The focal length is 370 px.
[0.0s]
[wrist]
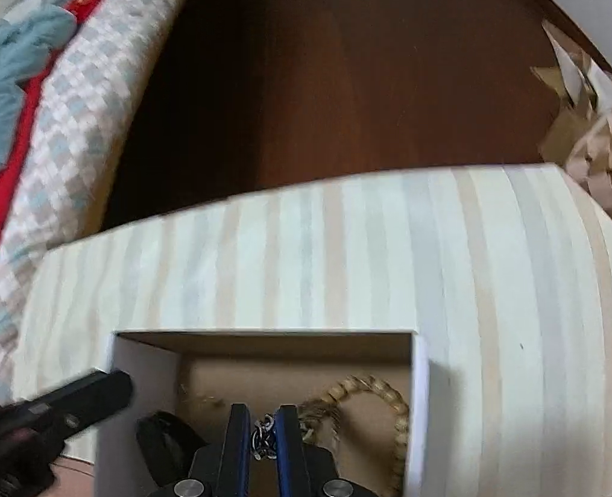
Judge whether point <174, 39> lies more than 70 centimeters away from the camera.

Yes.

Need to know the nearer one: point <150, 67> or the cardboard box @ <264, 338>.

cardboard box @ <264, 338>

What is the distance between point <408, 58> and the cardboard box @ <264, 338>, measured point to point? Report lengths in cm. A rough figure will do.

101

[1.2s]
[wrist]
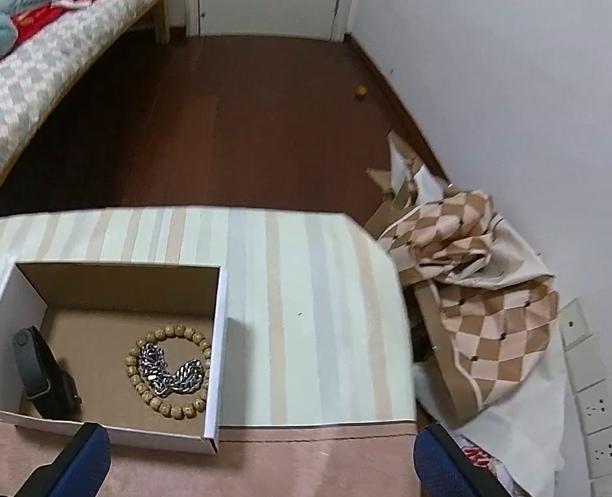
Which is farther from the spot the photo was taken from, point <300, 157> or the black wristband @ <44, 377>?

point <300, 157>

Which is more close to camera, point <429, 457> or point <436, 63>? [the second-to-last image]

point <429, 457>

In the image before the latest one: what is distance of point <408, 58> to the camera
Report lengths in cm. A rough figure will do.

93

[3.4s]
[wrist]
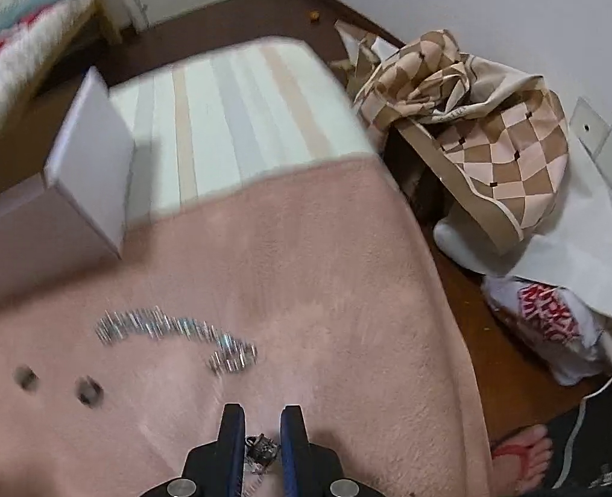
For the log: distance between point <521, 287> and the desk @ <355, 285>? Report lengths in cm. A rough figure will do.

44

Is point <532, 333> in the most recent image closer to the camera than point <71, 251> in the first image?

No.

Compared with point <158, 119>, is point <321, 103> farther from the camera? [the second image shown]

Yes.

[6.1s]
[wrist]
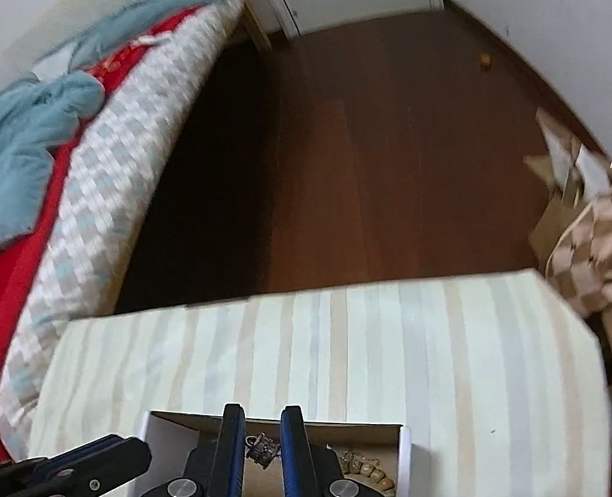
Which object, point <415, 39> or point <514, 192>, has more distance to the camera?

point <415, 39>

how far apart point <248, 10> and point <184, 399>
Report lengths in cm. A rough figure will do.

201

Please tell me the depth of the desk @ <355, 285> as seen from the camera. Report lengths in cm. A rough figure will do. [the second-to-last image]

17

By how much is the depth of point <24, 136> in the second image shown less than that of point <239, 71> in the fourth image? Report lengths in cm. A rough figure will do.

130

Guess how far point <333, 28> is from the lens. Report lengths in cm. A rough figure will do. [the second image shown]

203

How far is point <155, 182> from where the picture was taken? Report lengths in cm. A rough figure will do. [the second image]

104

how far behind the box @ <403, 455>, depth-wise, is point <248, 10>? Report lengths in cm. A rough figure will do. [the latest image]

153

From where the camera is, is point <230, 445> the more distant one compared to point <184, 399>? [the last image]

No.

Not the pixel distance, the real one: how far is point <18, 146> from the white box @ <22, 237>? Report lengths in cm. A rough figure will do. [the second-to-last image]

13

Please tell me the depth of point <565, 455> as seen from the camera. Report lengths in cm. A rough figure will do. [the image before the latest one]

40

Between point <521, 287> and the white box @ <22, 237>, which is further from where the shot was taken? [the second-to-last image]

point <521, 287>

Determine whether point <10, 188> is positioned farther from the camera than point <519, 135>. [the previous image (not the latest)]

No.

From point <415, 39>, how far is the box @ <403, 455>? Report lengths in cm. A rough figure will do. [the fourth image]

184

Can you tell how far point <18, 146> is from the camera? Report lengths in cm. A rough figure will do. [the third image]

23

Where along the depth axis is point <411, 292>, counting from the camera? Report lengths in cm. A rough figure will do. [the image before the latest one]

17

